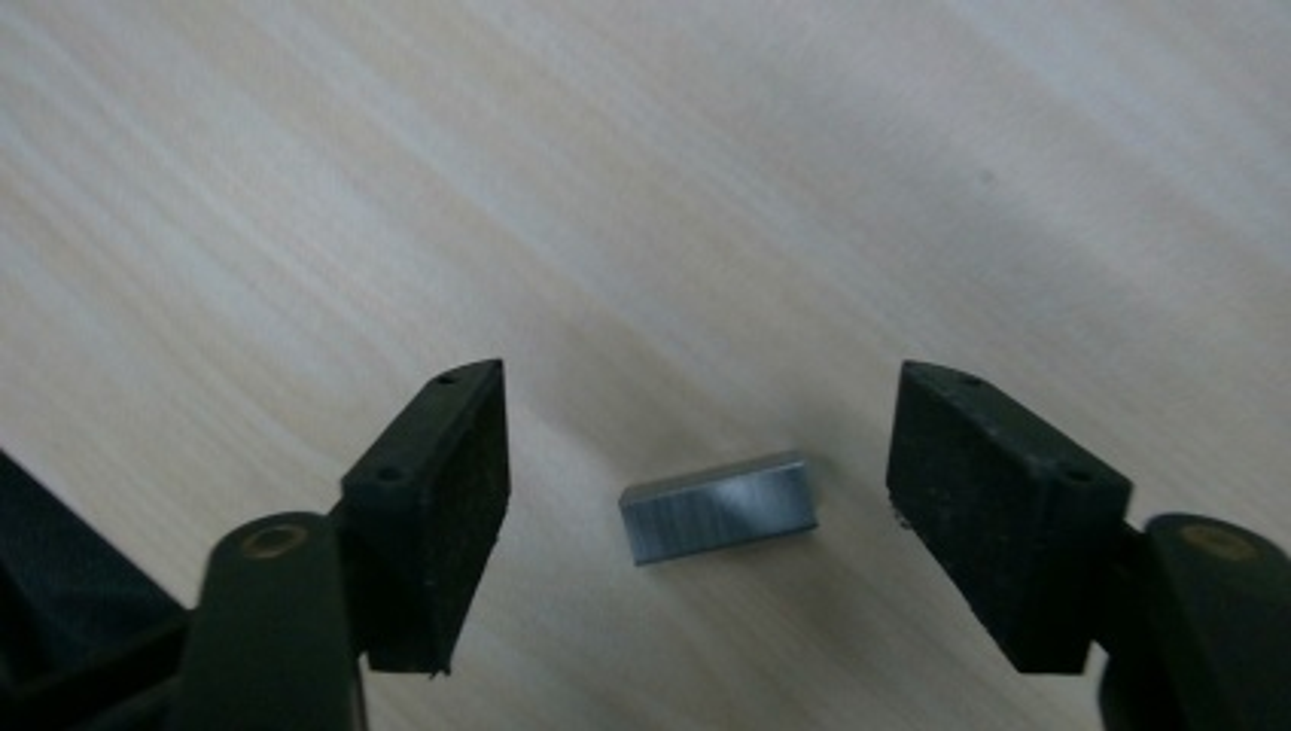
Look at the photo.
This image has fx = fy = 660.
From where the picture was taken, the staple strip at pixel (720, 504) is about 11.9cm away.
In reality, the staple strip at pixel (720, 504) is 1.4cm wide.
